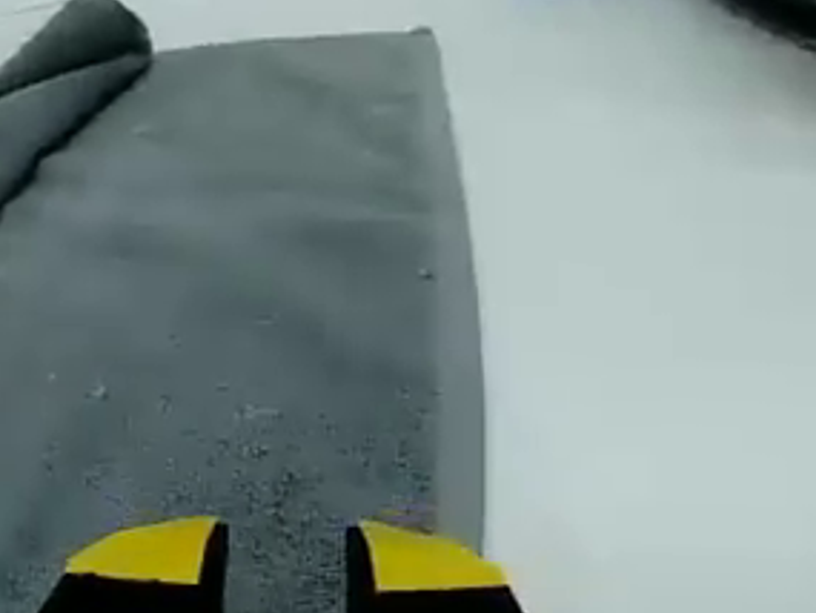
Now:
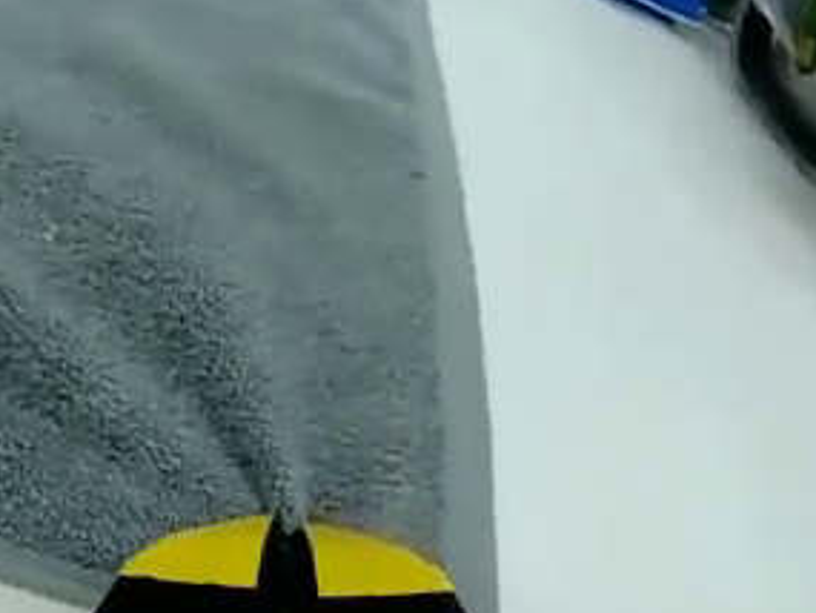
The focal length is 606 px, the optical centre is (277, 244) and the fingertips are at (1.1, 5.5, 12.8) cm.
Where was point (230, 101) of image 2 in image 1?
[272, 256]
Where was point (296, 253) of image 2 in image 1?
[339, 388]
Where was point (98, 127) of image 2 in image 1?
[186, 313]
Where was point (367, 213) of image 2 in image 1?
[395, 325]
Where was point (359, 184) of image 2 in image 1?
[389, 303]
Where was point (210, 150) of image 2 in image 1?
[272, 308]
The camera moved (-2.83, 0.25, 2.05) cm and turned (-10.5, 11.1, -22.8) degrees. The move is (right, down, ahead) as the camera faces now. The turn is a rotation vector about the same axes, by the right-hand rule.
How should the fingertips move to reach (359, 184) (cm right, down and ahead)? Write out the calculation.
In image 1: (389, 303)
Lens distortion: small
With the camera's turn undone = (389, 303) rotated by (10.5, -11.1, 22.8) degrees = (264, 209)
Disparity in x = 264 - 359 = -95 px
Pixels from centre = 264 - 277 = -13 px
Depth = (focal length * move right - pixels from centre * move ahead) / disparity = (606 * (-2.83) - (-13) * 2.05) / (-95) = (-1714.98 - (-26.65)) / (-95) = -1688.33 / (-95) = 17.8 cm
Right of the camera = (x - centre x) * depth / focal length = (359 - 277) * 17.8 / 606 = 2.4 cm
Down from the camera = (y - centre y) * depth / focal length = (184 - 244) * 17.8 / 606 = -1.8 cm
From the fingertips = (right, down, depth) - fingertips = (2.4, -1.8, 17.8) - (1.1, 5.5, 12.8) = (1.3, -7.3, 5.0) cm
Between the fingers? no
